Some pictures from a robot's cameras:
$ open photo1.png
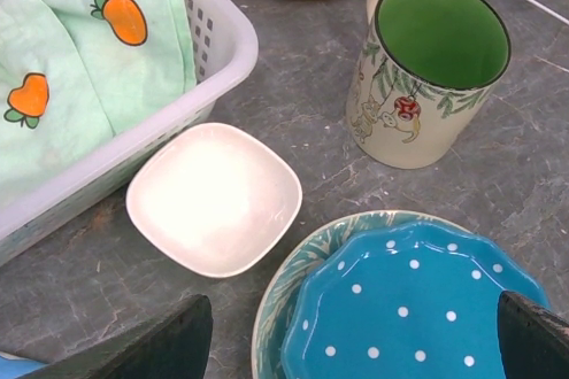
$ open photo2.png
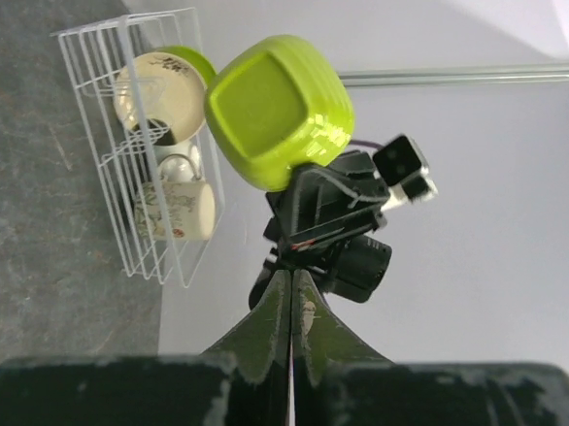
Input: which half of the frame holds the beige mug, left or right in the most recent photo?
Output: left
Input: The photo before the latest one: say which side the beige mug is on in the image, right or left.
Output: right
